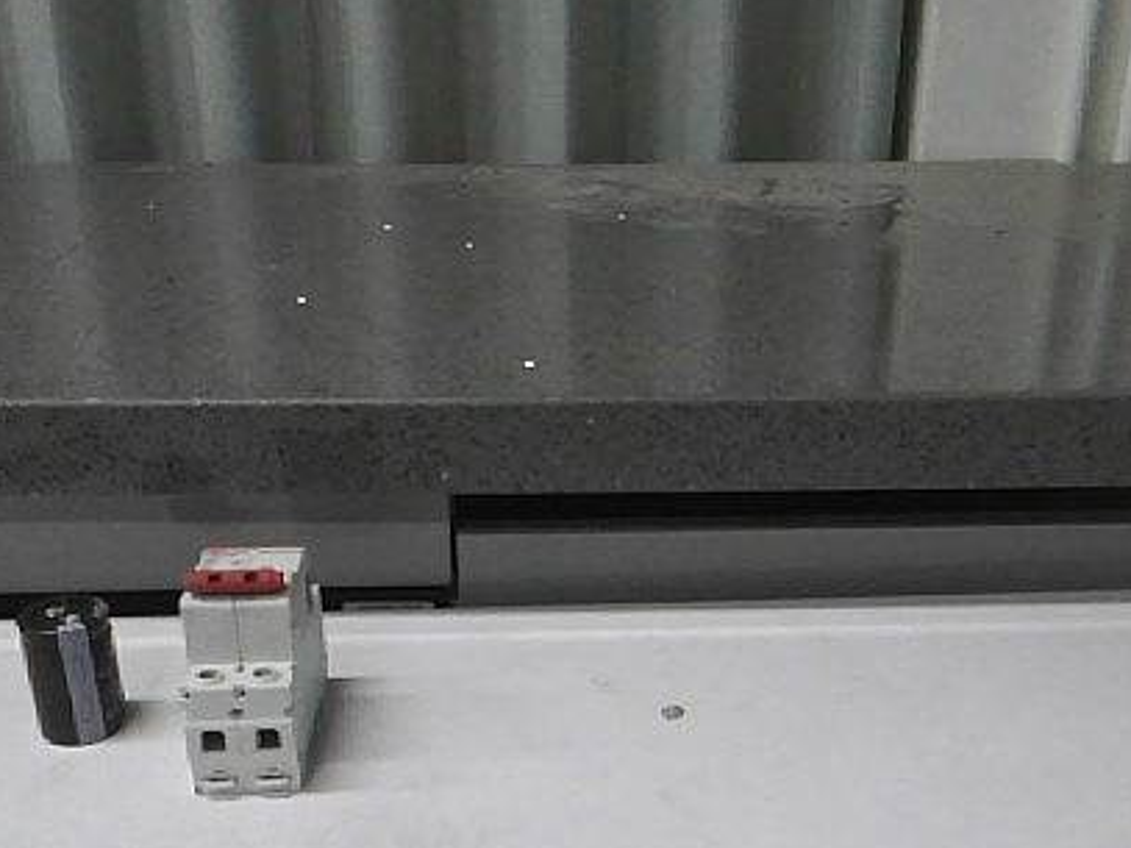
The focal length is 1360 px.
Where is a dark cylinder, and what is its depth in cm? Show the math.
Position in the image: (68, 638)
Edges: (58, 596), (90, 743)
Apparent size = √((90 − 58)² + (743 − 596)²) = 150 px
Real size ≈ 5.3 cm
Distance from the camera = focal length × real size / apparent size = 1360 × 5.3 / 150 = 48.1 cm
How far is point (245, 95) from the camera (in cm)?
101.5
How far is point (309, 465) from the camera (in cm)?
53.7
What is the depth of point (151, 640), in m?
0.558
